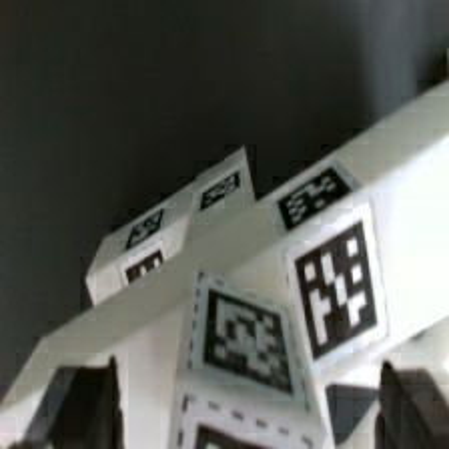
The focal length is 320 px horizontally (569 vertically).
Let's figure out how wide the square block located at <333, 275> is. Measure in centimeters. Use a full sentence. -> The square block located at <333, 275> is approximately 2.5cm in width.
